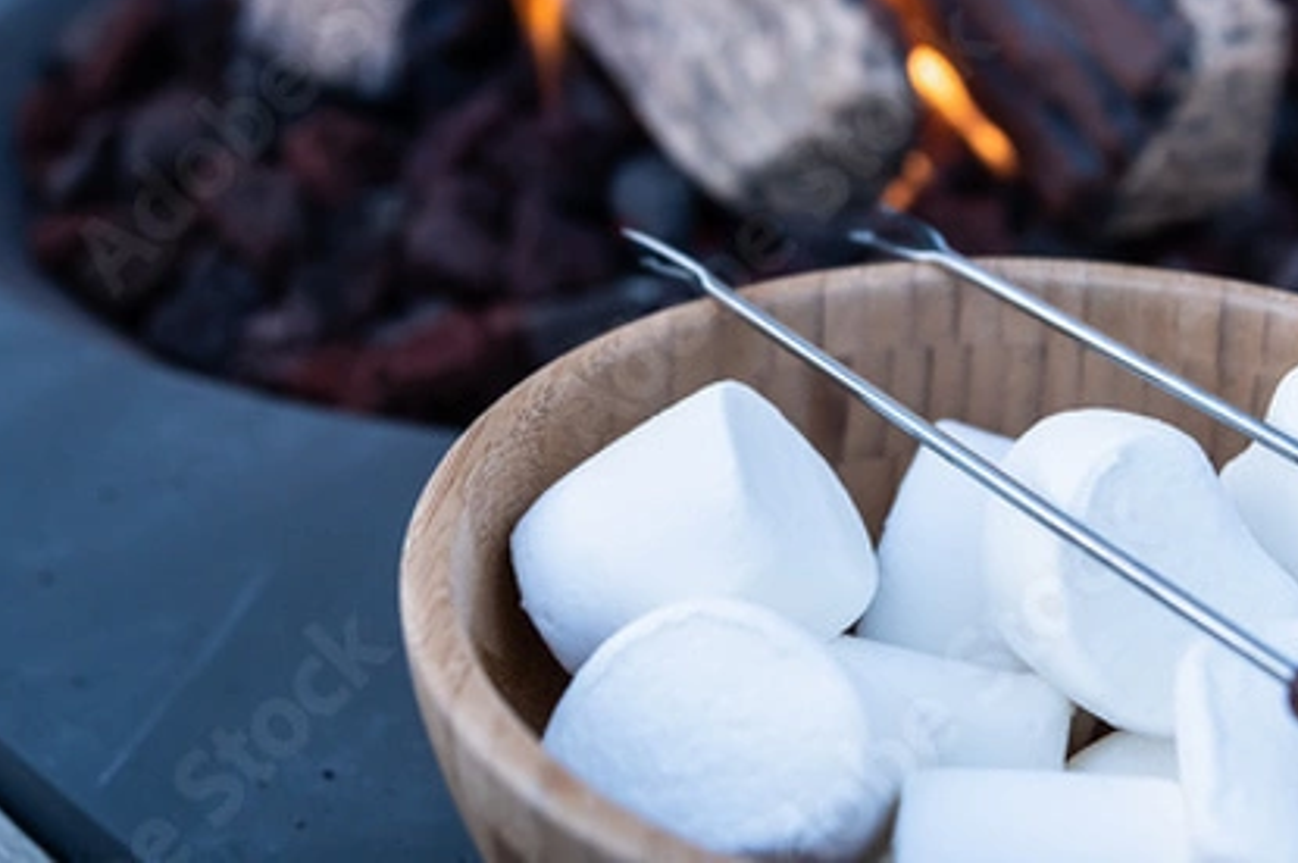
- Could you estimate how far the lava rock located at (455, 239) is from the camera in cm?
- ~78.8 cm
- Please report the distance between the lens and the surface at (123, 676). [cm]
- ~63.8 cm
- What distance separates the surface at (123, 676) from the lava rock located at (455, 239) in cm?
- ~18.4 cm
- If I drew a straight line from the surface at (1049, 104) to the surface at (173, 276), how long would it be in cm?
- ~24.1 cm
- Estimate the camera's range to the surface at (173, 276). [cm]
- ~81.6 cm
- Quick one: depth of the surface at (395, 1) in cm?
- ~86.4 cm
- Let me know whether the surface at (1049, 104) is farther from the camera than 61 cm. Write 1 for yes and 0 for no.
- 1
